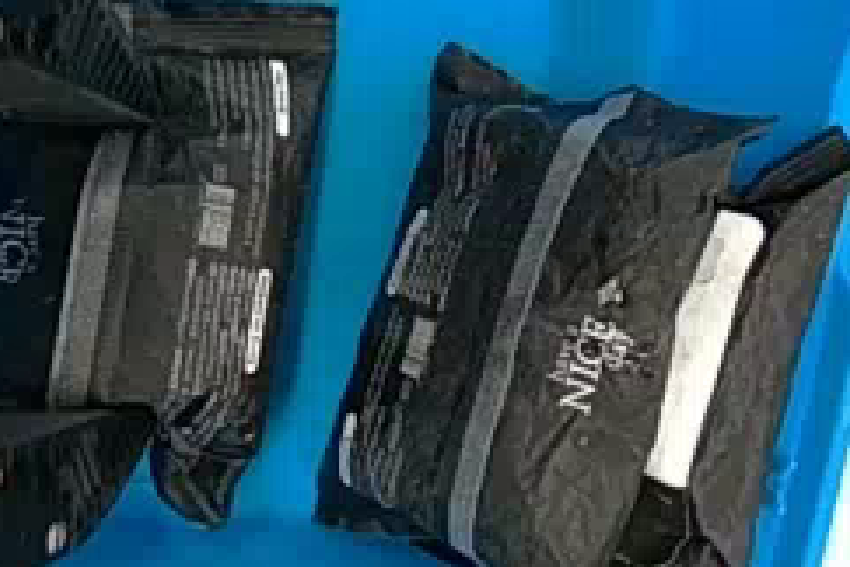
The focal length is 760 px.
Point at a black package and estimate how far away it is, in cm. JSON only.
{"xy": [568, 397], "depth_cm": 16.4}
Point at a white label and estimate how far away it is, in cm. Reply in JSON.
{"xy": [736, 239], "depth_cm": 16.8}
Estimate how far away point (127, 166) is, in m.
0.17
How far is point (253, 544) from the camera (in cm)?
20.4
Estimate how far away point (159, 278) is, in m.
0.18
